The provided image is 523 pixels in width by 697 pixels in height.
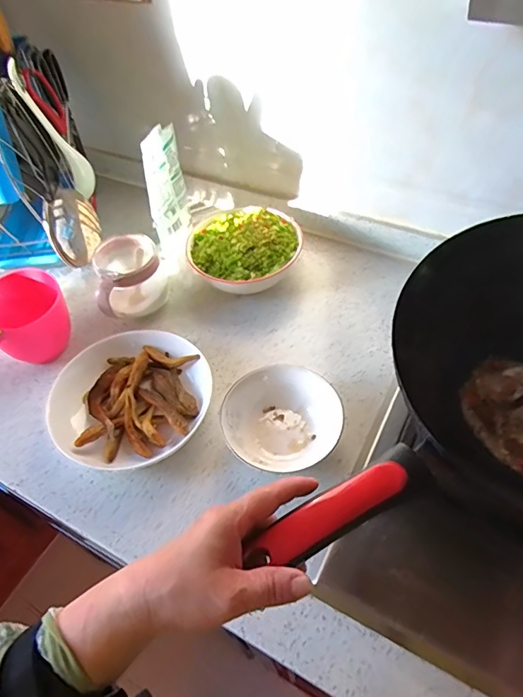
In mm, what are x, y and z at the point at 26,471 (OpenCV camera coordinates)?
(-279, 146, 550)

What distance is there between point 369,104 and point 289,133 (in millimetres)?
132

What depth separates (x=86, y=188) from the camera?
748 millimetres

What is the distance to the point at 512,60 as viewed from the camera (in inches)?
19.31

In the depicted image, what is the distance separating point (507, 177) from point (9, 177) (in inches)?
25.51

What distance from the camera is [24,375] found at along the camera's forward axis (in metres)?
0.642

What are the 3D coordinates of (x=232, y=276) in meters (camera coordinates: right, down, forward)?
(-0.042, -0.103, 0.659)

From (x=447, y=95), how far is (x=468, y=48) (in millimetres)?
57

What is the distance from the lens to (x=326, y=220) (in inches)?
29.60

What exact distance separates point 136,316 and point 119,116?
1.520ft

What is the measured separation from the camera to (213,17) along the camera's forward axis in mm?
638

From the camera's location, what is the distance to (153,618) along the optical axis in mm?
262

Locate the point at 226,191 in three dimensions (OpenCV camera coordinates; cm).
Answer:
(-6.2, -27.9, 82.1)

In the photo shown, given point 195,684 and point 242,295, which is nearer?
point 242,295

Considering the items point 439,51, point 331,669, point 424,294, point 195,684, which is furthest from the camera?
point 195,684

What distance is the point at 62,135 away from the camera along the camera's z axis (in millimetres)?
732

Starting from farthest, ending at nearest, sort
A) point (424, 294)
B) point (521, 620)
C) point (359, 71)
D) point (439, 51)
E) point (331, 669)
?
point (521, 620) → point (359, 71) → point (439, 51) → point (424, 294) → point (331, 669)

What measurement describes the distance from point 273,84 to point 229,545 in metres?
0.627

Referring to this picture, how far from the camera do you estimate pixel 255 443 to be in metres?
0.537

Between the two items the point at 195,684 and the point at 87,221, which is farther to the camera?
the point at 195,684

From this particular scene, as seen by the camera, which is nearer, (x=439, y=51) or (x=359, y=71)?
(x=439, y=51)

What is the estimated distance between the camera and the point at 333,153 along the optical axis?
684 mm

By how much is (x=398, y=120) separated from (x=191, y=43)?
320mm
